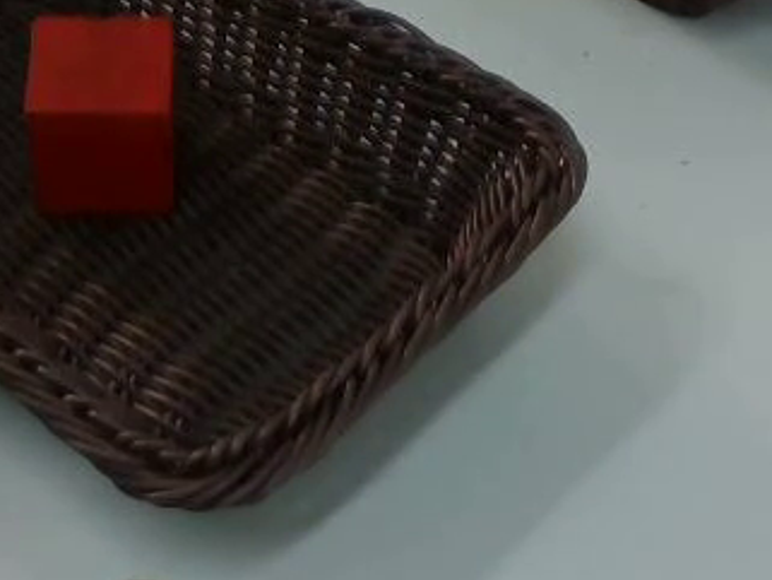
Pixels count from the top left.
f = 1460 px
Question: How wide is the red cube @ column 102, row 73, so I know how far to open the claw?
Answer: Roughly 47 millimeters

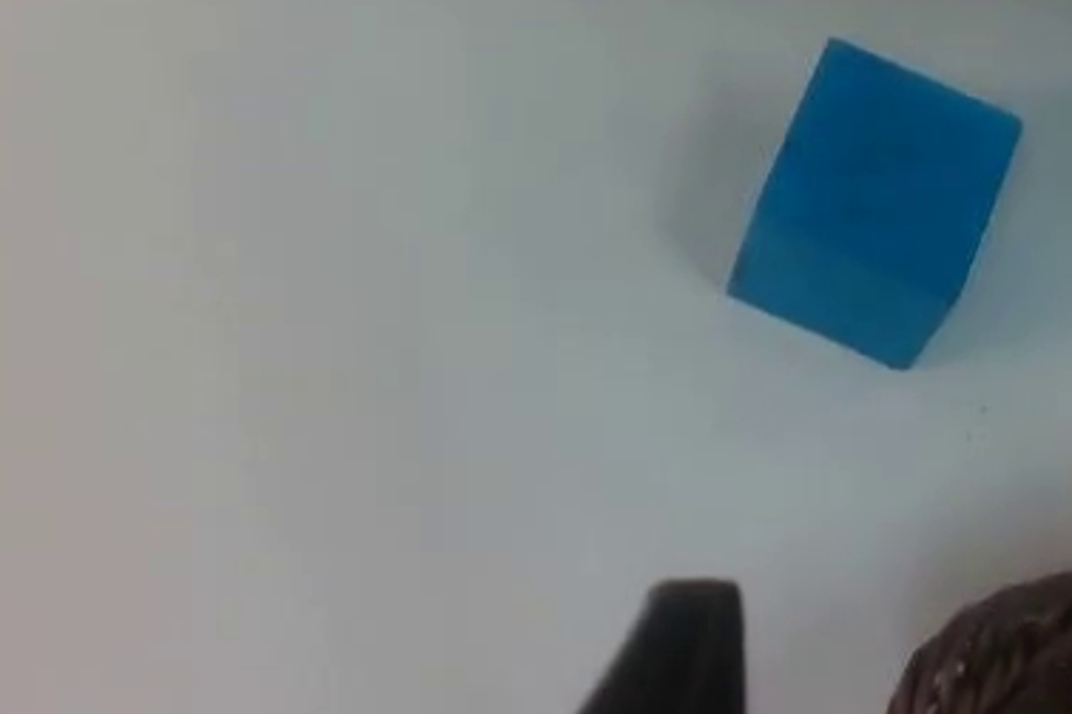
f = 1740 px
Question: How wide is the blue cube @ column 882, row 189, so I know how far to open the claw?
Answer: Roughly 48 millimeters

